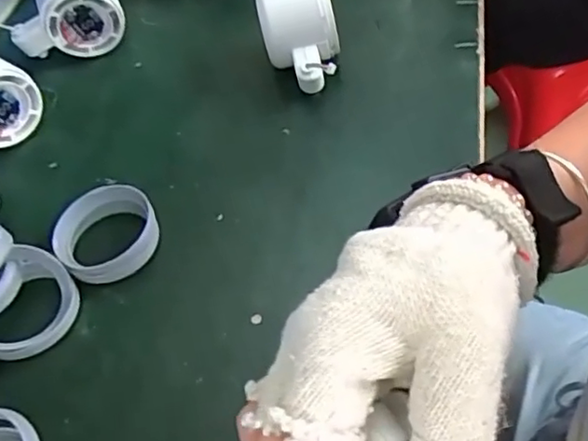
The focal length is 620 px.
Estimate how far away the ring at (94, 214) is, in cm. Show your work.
Edges: (52, 234), (160, 234)
Actual size ≈ 6.6 cm
Size in the image = 160 - 52 = 108 px
Distance from the camera = focal length * actual size / size in the image = 620 * 6.6 / 108 = 37.9 cm
